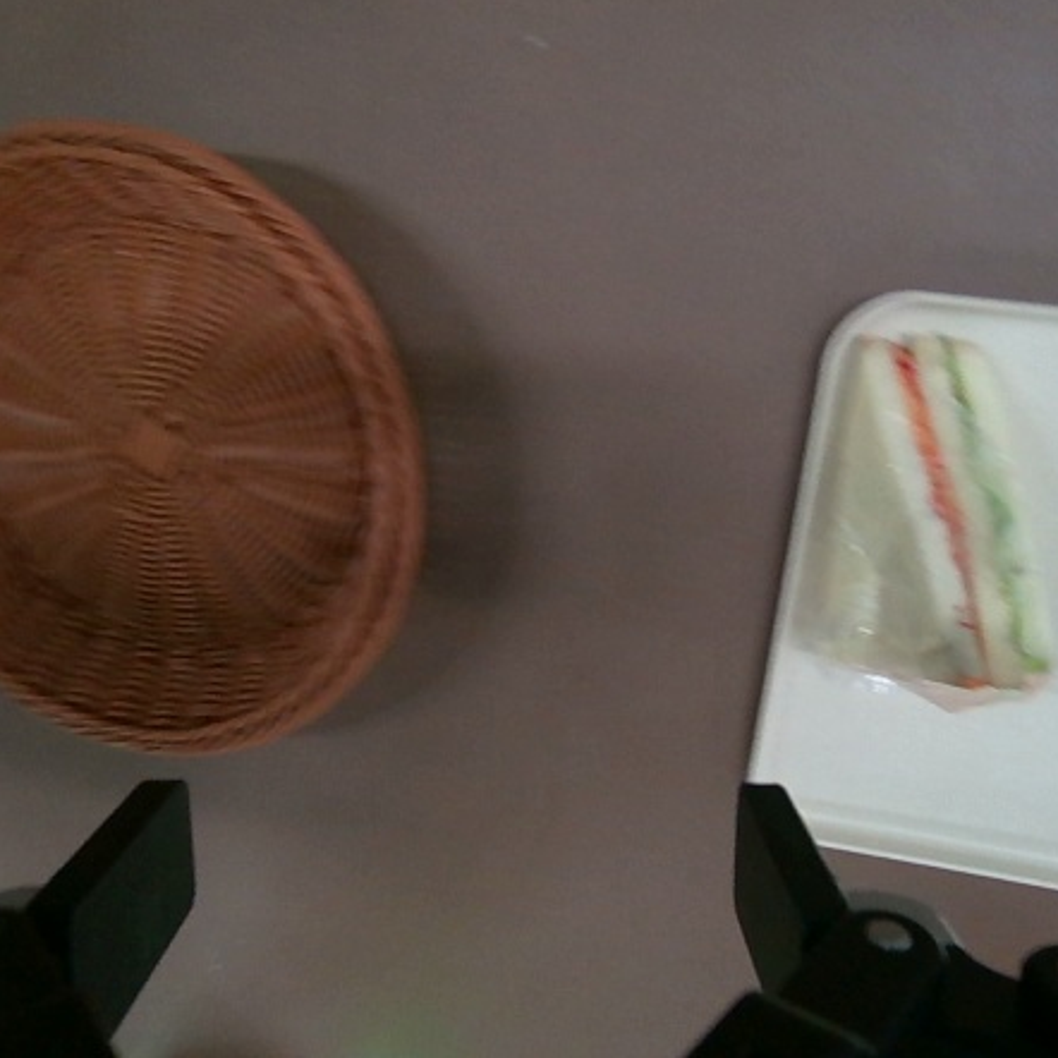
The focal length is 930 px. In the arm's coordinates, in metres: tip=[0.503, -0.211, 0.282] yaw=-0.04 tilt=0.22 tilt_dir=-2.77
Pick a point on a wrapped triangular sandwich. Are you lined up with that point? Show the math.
Wrapped triangular sandwich: pixel (941, 520)
Going straight down, the gripper lands at: (630, 459)
Gap right in the picture: about 0.128 m
Gap up in the picture: about -0.011 m
Picture right, in the arm's axes = (cos(yaw), sin(yaw)) = (cos(-0.04), sin(-0.04)) = (0.999, -0.040)
Picture up, in the arm's axes = (-sin(yaw), cos(yaw)) = (0.040, 0.999)
Move = gap right * picture right + gap up * picture up = 0.128 * (0.999, -0.040) + (-0.011) * (0.040, 0.999) = (0.127, -0.016) m
Target = tip + move = (0.503, -0.211) + (0.127, -0.016) = (0.630, -0.227) m
Length of the move = sqrt(0.127^2 + (-0.016)^2) = 0.128 m
Lined up (within 0.02 m)? 0.128 >= 0.02, so no
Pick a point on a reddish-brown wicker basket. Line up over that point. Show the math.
Reddish-brown wicker basket: pixel (128, 436)
Going straight down, the gripper lands at: (630, 459)
Gap right in the picture: about -0.244 m
Gap up in the picture: about 0.008 m
Picture right, in the arm's axes = (cos(yaw), sin(yaw)) = (cos(-0.04), sin(-0.04)) = (0.999, -0.040)
Picture up, in the arm's axes = (-sin(yaw), cos(yaw)) = (0.040, 0.999)
Move = gap right * picture right + gap up * picture up = -0.244 * (0.999, -0.040) + 0.008 * (0.040, 0.999) = (-0.243, 0.018) m
Target = tip + move = (0.503, -0.211) + (-0.243, 0.018) = (0.260, -0.193) m
Length of the move = sqrt((-0.243)^2 + 0.018^2) = 0.244 m
Lined up already (within 0.02 m)? 0.244 >= 0.02, so no
